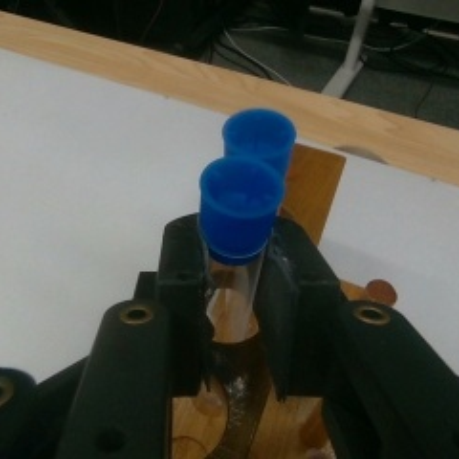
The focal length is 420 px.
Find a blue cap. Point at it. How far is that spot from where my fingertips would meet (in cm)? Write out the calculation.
Where the fingertips would meet: pixel (221, 253), depth ~ 11.2 cm
Blue cap: pixel (241, 184), depth ~ 6.9 cm
Ahead = object depth - fingertip depth = 6.9 - 11.2 = -4.3 cm
Right of the fingertips ~ 0.0 cm
Down from the fingertips ~ -1.4 cm
Distance = sqrt(ahead**2 + right**2 + down**2) = sqrt((-4.3)**2 + 0.0**2 + (-1.4)**2) = 4.5 cm
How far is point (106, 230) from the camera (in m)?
0.240
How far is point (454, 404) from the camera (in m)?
0.051
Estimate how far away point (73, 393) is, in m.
0.066
